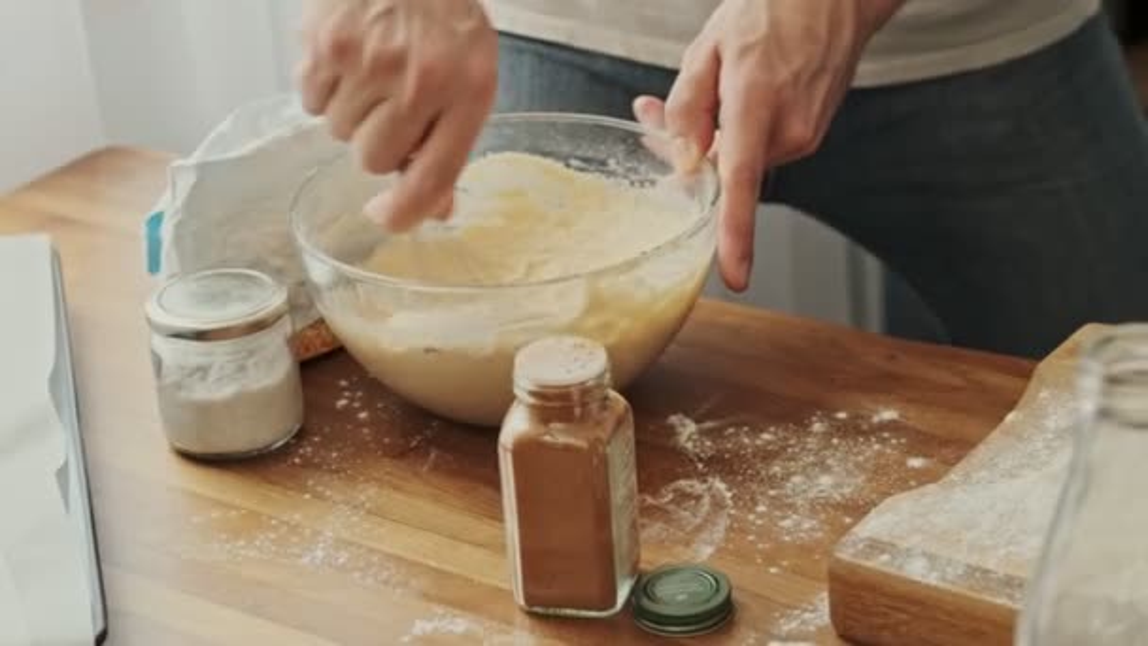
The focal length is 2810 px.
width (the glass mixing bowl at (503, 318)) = 0.22 m
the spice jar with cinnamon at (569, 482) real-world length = 0.13 m
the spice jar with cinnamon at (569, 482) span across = 0.06 m
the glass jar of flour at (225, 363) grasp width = 0.07 m
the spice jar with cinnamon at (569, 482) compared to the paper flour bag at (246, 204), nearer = the spice jar with cinnamon
